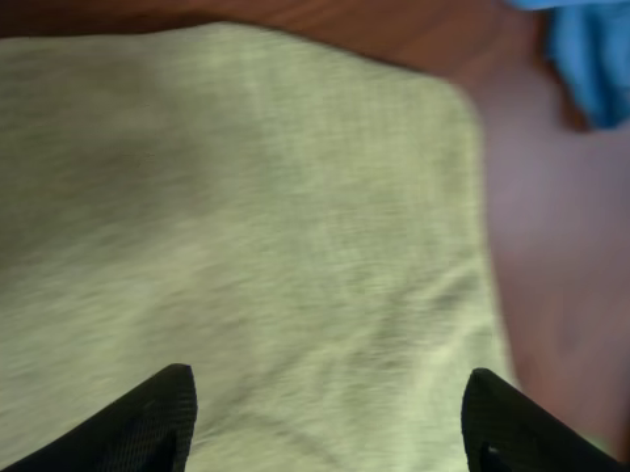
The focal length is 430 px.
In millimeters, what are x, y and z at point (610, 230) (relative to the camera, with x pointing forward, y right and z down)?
(365, 260, -5)

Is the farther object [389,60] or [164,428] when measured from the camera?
[389,60]

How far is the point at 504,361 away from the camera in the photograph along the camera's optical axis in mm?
277

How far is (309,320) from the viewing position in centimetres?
19.4

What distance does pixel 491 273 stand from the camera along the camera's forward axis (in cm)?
27.3

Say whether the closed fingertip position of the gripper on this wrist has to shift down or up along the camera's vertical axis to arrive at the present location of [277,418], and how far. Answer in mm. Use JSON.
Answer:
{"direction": "down", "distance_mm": 45}

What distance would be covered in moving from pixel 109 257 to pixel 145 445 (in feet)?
0.318

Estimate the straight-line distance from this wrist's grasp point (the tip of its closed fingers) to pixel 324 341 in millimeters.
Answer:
104

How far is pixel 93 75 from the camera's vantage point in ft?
0.500

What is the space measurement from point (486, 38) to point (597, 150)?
0.161 m

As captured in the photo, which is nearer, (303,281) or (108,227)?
(108,227)

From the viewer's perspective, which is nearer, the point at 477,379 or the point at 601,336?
the point at 477,379

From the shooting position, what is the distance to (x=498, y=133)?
0.277 meters

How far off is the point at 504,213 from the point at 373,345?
0.137 meters

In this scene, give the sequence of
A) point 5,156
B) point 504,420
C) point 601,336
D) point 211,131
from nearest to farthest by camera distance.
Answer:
point 504,420 → point 5,156 → point 211,131 → point 601,336

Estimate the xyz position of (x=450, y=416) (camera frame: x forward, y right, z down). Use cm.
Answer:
(24.5, 7.9, 10.5)

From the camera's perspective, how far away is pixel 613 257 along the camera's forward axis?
1.205 ft

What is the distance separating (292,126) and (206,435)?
0.445ft

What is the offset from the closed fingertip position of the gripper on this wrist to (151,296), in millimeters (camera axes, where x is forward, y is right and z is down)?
(66, -63, -11)

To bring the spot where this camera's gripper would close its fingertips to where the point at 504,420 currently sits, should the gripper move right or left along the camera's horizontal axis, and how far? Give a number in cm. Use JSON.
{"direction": "right", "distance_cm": 3.2}

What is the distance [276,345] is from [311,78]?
12.4cm

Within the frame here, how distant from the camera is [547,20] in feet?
1.011

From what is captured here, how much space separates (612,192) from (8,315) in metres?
0.432

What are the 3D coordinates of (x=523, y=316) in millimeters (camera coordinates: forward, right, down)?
(291, 145, 56)

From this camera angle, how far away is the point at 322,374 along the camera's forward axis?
19.7 centimetres

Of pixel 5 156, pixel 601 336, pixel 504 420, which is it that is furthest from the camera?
pixel 601 336

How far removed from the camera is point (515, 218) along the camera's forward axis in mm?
286
